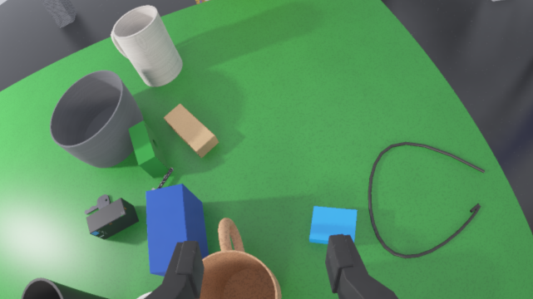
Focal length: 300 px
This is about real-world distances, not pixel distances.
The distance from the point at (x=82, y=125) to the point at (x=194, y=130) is 22.1 cm.
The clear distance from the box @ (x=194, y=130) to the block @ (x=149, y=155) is 2.5 cm.
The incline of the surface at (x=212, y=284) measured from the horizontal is 86°.
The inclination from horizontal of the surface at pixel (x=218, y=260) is 88°.
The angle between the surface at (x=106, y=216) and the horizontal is 0°.
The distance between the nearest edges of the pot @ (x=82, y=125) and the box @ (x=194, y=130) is 4.0 cm.
